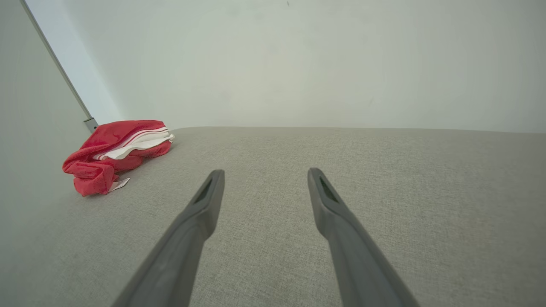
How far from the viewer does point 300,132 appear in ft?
1.38

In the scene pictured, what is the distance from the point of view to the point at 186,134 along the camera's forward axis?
0.56 metres

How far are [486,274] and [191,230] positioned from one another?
0.20 m

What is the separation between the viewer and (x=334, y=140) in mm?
353

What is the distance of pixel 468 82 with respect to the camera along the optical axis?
410 millimetres

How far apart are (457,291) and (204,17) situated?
75.4cm

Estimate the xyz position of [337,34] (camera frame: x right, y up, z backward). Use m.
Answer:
(0.148, 0.306, -0.469)

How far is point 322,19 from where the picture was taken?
46.7cm

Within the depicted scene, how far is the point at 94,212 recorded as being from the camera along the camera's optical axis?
0.33 meters

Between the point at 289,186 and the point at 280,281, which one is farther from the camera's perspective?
the point at 289,186

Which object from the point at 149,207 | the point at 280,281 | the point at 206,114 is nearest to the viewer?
the point at 280,281

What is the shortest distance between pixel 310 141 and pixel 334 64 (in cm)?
26.0

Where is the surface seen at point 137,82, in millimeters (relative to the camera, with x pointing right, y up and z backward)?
(-545, 352, -835)

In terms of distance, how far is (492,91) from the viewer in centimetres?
39.9

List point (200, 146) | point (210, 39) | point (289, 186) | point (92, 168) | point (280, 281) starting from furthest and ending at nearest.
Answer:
point (210, 39) > point (200, 146) > point (92, 168) > point (289, 186) > point (280, 281)

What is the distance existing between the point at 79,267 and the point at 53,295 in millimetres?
36

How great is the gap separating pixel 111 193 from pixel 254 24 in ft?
1.68

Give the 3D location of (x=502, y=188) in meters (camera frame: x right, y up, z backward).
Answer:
(0.232, -0.020, -0.198)

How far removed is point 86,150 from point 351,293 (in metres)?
0.47

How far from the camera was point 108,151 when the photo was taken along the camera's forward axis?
1.294 ft

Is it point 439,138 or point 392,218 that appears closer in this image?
point 392,218

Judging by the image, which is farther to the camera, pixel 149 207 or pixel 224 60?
pixel 224 60

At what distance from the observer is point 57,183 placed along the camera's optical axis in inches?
34.79
